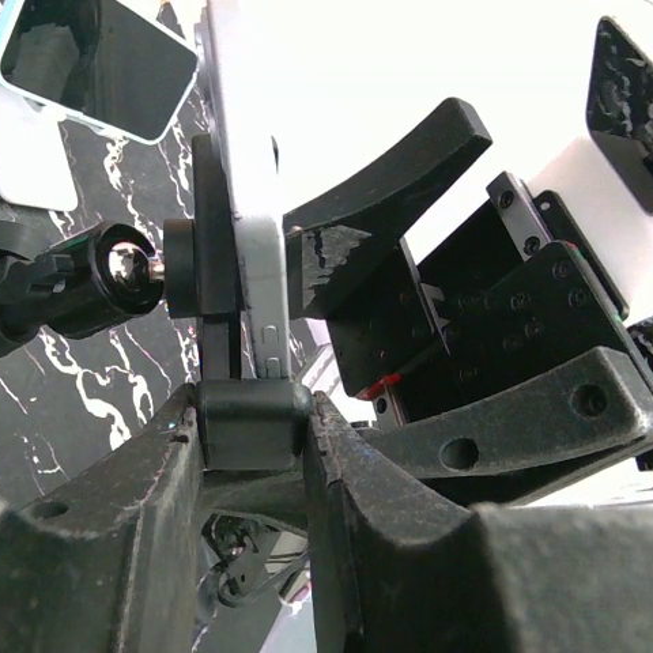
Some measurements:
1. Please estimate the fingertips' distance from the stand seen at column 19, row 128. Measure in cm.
33.8
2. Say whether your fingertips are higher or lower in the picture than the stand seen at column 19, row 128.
lower
